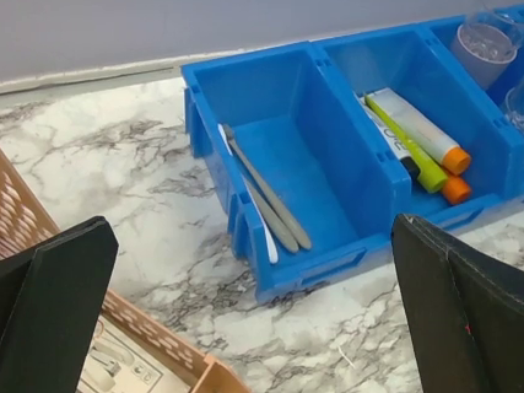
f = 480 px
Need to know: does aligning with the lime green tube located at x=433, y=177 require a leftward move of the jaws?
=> No.
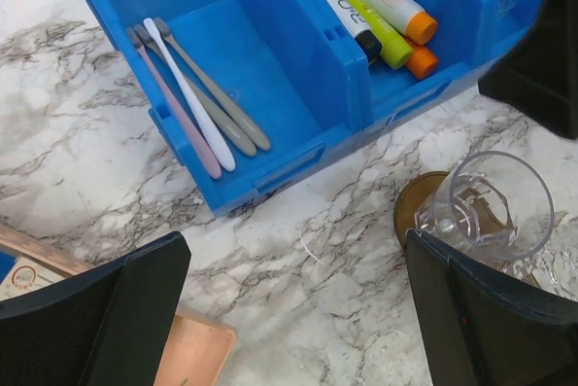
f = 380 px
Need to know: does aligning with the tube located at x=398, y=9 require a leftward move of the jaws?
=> No.
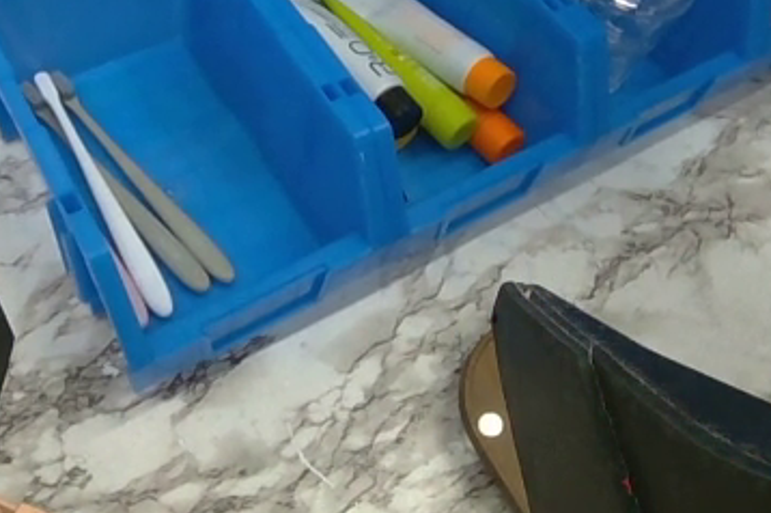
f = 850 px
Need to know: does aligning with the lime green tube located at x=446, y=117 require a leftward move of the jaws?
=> No.
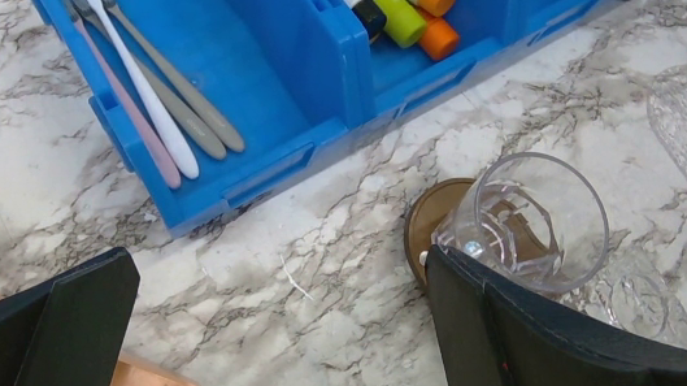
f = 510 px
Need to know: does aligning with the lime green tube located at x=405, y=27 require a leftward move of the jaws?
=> No.
